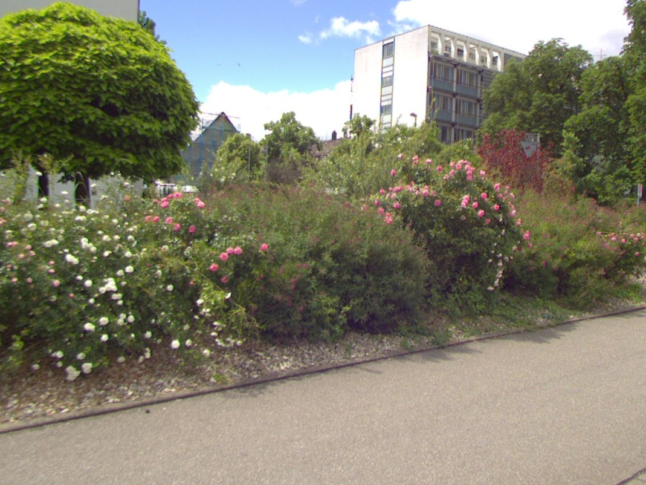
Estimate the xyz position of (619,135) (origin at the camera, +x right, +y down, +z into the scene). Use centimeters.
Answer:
(2279, -789, 4480)

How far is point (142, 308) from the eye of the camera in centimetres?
510

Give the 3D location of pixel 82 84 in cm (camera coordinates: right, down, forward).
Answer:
(-343, -217, 866)

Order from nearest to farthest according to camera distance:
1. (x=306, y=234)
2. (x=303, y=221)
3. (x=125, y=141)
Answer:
(x=306, y=234) → (x=303, y=221) → (x=125, y=141)

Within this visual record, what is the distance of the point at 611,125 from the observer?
137 feet

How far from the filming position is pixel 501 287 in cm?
865

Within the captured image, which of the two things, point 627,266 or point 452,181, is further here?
point 627,266

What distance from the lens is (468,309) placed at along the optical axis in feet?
23.2

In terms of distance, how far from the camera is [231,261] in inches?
200

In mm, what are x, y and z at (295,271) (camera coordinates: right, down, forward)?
(-237, 241, 5370)

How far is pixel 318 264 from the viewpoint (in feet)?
19.1

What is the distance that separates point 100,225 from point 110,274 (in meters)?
0.42

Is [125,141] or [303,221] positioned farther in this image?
[125,141]

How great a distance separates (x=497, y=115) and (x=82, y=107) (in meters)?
45.9

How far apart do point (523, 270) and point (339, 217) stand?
3.38 m

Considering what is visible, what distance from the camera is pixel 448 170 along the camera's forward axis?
23.5 feet

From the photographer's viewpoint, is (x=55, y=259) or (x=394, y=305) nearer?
(x=55, y=259)

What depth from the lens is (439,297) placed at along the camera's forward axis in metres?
6.91

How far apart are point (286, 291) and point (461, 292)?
2.84m

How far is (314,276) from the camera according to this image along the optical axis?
5795mm

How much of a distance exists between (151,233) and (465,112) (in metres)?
60.5

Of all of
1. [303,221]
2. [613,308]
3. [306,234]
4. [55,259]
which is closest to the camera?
[55,259]

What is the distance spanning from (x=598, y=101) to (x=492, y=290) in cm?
4116
